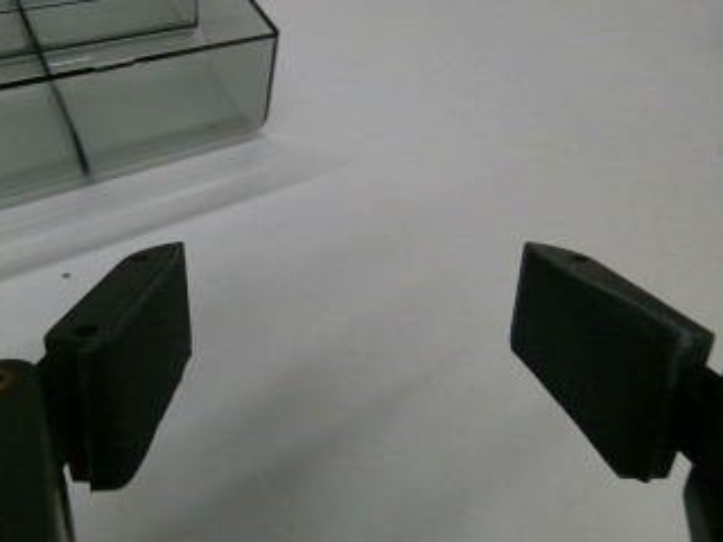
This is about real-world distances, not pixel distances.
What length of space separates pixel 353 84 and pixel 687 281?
0.491ft

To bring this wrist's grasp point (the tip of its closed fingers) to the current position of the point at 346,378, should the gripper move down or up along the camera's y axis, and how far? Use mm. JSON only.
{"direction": "down", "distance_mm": 23}

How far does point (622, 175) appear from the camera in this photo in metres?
0.214

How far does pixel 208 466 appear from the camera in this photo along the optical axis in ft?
0.390

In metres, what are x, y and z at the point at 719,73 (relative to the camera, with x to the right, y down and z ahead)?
(0.188, -0.105, 0.274)

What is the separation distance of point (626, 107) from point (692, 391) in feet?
0.683

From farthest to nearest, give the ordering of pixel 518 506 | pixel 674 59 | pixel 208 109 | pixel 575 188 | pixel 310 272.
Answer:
pixel 674 59 → pixel 575 188 → pixel 208 109 → pixel 310 272 → pixel 518 506

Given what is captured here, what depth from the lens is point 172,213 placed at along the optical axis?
0.154 meters

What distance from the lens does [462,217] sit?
182 mm

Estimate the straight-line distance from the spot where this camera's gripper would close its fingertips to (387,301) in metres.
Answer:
0.043

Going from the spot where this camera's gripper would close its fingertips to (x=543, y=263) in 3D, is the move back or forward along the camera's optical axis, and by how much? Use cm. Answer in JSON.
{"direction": "back", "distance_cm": 2.0}

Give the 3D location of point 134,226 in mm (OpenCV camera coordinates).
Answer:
(-71, -14, 148)

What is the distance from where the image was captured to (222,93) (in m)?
0.182

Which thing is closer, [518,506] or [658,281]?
[518,506]

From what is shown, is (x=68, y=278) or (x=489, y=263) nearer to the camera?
(x=68, y=278)

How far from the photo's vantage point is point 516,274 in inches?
6.84

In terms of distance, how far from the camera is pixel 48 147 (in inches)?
6.12

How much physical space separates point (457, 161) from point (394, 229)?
0.046 m

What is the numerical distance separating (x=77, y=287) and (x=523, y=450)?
13.4cm

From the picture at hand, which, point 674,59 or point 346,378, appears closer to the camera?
point 346,378

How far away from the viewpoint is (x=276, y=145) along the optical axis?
0.590 ft

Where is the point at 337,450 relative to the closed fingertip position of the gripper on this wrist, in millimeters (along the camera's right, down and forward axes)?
(-6, 40, 15)

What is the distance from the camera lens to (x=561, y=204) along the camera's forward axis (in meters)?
0.197

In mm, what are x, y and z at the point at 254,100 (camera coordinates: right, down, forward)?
(-40, -64, 181)

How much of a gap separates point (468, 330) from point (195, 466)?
0.293ft

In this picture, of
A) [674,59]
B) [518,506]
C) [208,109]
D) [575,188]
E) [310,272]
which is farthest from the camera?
[674,59]
